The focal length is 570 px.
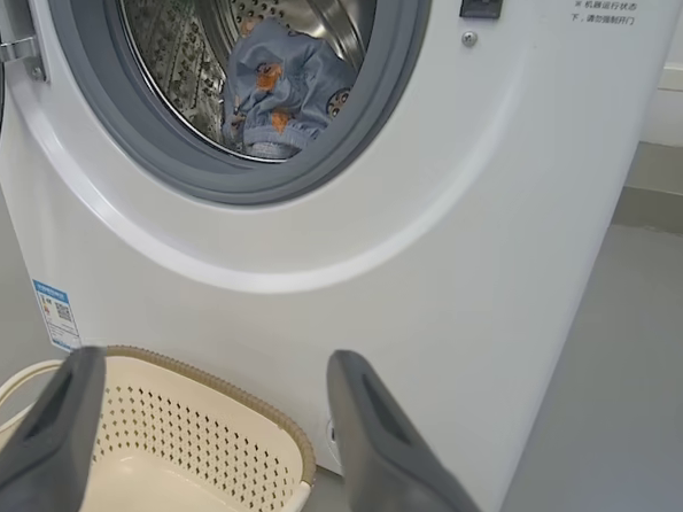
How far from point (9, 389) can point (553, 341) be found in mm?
437

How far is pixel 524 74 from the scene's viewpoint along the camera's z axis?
0.344 meters

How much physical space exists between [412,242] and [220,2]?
0.497m

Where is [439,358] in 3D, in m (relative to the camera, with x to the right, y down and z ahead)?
(0.070, 0.078, 0.449)

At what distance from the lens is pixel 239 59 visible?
54.0 cm

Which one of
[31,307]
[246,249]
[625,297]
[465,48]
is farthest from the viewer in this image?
[625,297]

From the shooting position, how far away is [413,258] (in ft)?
1.368

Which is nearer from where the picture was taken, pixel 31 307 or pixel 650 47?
pixel 650 47

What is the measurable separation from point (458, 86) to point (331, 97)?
0.643 ft

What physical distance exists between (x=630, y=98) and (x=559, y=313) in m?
0.137

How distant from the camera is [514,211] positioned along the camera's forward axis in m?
0.375

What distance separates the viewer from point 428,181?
15.87 inches

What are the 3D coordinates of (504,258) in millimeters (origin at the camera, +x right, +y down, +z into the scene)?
(100, 3, 392)

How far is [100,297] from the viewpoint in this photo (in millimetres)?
593

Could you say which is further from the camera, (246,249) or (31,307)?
(31,307)

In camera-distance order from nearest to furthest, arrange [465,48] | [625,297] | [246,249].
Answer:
1. [465,48]
2. [246,249]
3. [625,297]

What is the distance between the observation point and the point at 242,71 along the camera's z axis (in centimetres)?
55.0

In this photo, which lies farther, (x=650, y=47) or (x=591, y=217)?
(x=591, y=217)

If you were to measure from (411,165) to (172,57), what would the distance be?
1.250ft

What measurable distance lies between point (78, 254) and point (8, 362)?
0.239 meters

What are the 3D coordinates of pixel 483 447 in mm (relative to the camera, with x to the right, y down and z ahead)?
(108, 151, 475)

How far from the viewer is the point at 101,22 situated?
0.485 meters

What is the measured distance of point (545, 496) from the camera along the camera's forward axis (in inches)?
23.47
